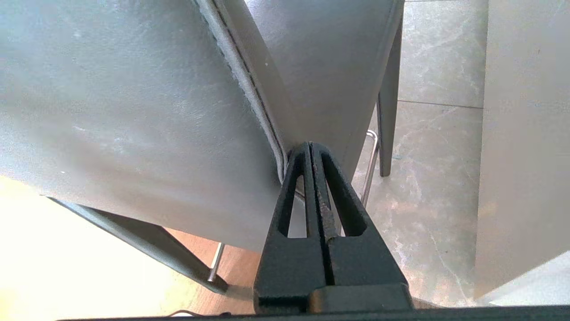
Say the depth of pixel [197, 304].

It's 77.1 centimetres away.

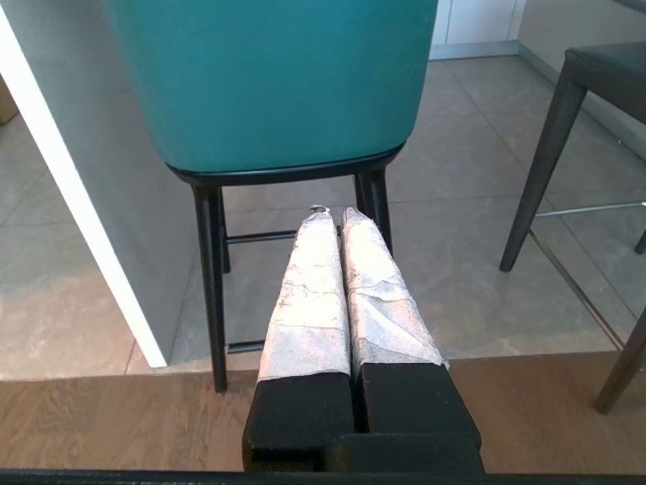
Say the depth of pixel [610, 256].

It's 124.3 centimetres away.

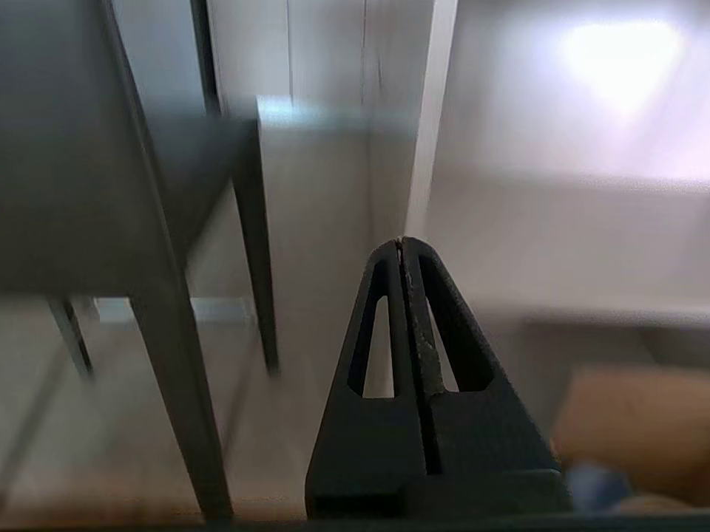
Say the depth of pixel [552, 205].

It's 71.2 centimetres away.

